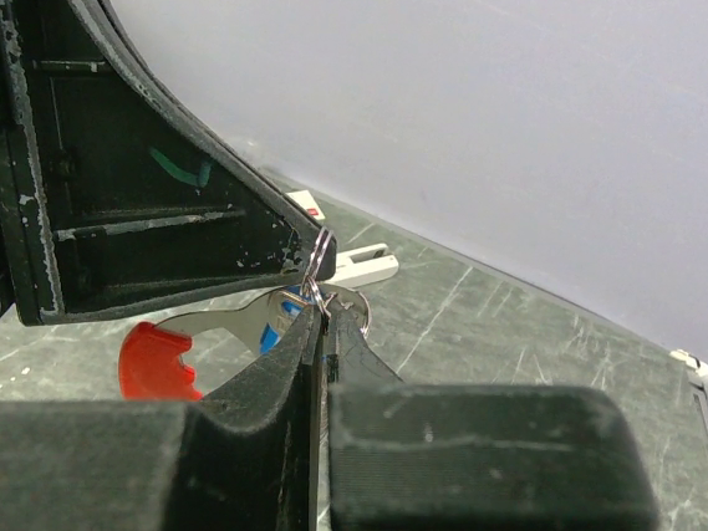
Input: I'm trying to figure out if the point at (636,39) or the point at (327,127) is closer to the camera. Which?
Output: The point at (636,39)
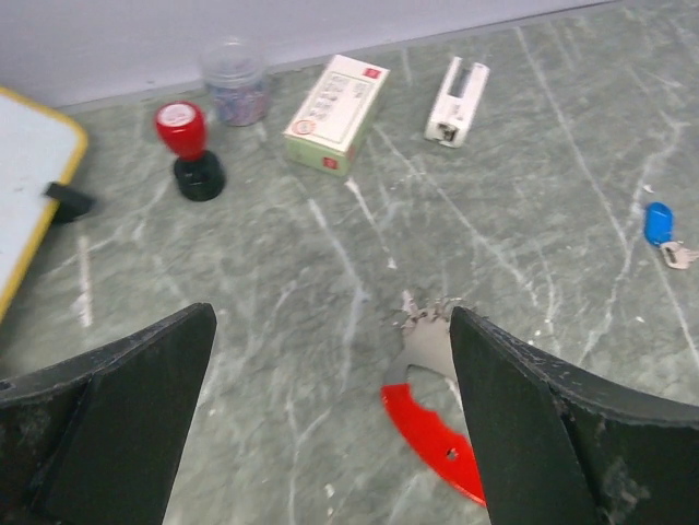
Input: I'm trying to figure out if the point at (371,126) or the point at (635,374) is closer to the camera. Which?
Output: The point at (635,374)
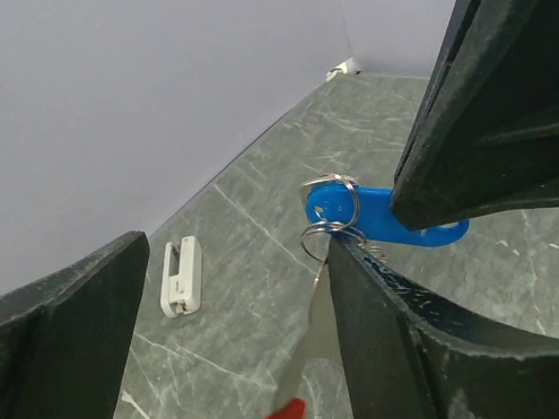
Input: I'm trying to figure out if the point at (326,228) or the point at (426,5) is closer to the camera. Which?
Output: The point at (326,228)
